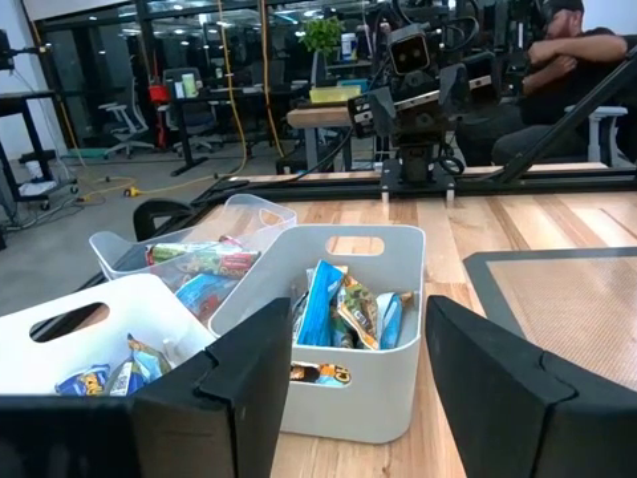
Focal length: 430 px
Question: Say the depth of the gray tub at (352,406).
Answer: 0.258 metres.

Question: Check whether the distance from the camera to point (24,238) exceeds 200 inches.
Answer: Nope.

